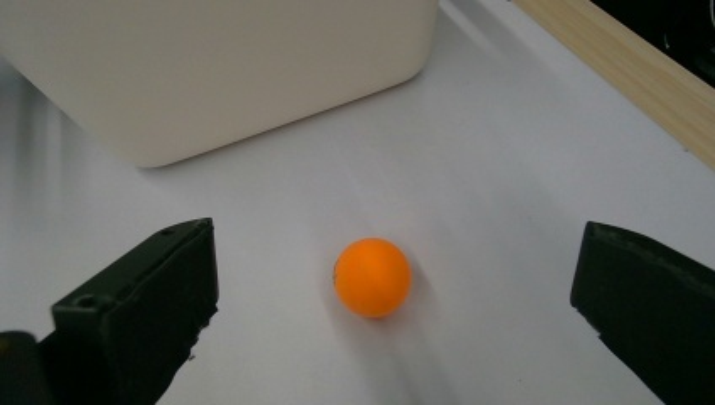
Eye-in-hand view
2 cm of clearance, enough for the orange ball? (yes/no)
No
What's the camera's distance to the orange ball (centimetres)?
17.5
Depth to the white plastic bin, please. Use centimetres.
19.7
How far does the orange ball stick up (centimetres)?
3.6
